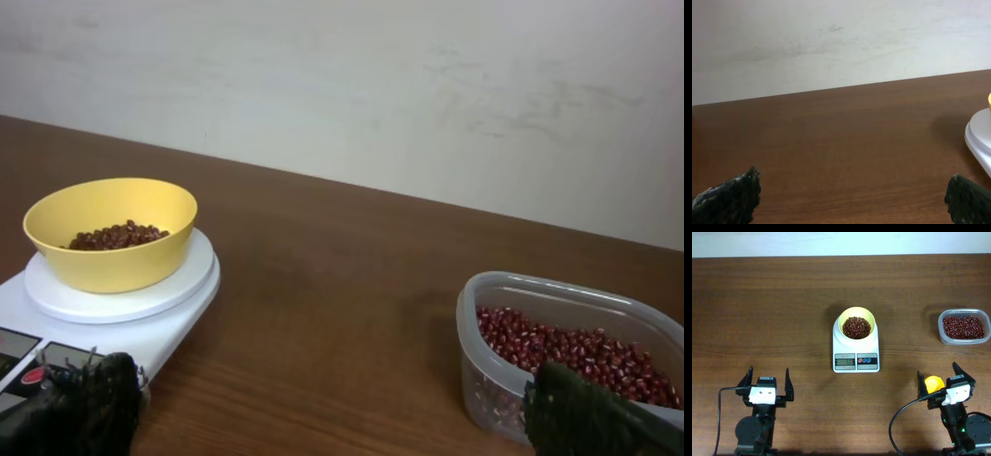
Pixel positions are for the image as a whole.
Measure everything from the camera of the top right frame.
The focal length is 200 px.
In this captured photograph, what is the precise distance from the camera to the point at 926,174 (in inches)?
11.61

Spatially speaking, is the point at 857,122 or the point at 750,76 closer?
the point at 857,122

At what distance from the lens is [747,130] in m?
0.50

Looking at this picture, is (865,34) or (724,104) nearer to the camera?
(865,34)

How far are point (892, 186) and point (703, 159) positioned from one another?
0.38m

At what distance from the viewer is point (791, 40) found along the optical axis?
1.890 ft

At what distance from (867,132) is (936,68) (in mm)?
336

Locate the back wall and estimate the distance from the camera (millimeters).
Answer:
(843, 43), 569 millimeters

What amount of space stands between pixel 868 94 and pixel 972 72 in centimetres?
32.3

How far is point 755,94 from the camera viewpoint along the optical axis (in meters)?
0.67

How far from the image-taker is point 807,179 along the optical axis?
1.089 feet

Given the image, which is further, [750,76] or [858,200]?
[750,76]

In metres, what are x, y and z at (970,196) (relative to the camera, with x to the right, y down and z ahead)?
(0.052, 0.034, 0.077)

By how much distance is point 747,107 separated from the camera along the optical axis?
616mm

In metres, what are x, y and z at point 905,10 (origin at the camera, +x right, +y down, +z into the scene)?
(0.167, -0.266, 0.513)

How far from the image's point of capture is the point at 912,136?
378 mm

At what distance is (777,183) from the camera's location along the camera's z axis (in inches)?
13.29

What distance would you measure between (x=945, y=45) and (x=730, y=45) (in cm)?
60.9
